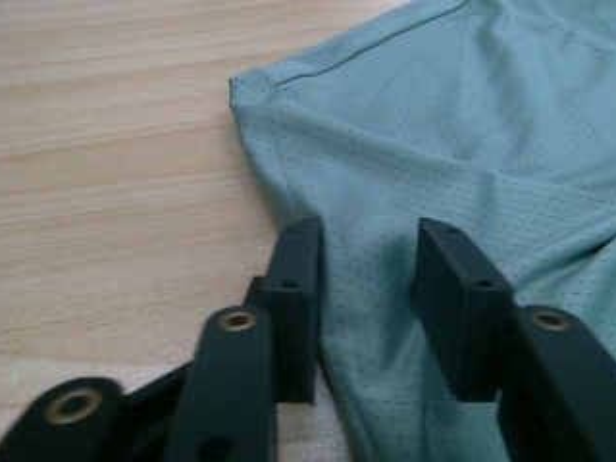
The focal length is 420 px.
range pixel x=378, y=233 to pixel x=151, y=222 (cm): 6.7
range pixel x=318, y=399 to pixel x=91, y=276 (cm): 7.1
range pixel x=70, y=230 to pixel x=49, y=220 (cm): 0.8
